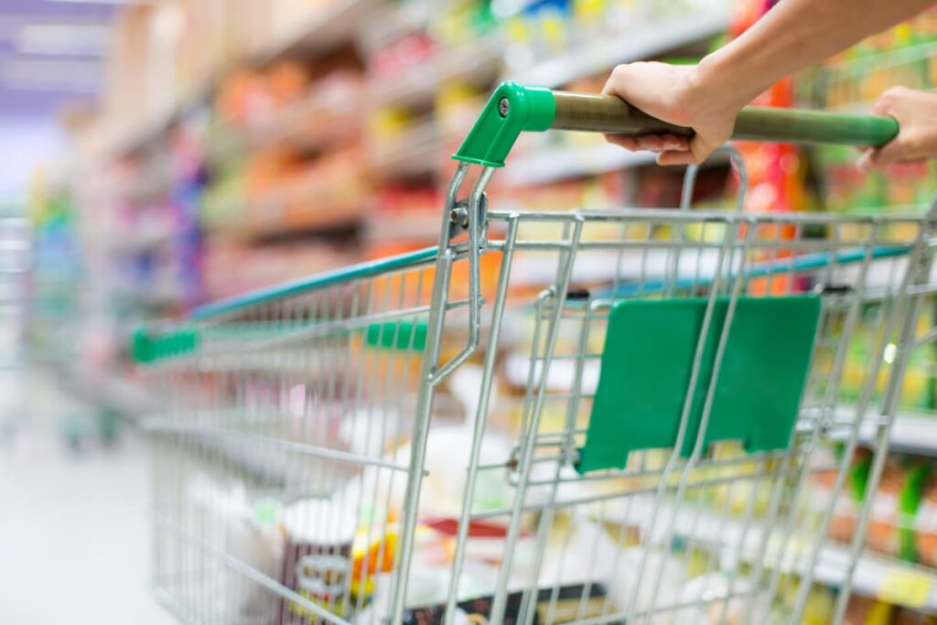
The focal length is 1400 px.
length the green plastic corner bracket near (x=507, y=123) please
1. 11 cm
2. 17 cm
1. 11 cm

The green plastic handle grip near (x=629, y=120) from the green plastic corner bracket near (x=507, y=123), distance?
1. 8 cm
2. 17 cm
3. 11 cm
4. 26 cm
2. 17 cm

